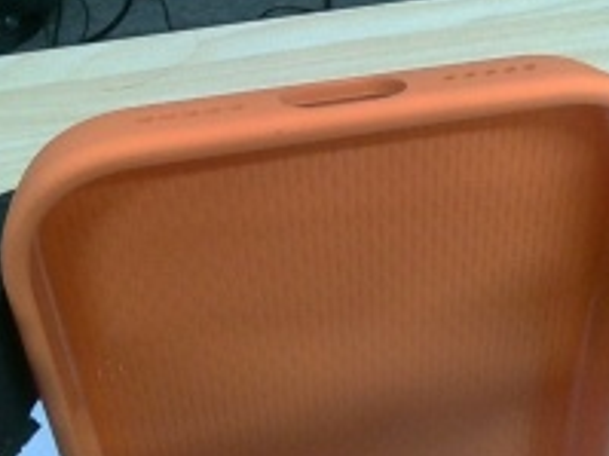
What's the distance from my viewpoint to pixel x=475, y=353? 9.1 cm
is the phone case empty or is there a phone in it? It looks empty, with its inner lining showing.
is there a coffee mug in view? No, there's no mug in view.
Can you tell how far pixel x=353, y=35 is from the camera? 30.7 cm
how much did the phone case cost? Can't tell its price from the photo.
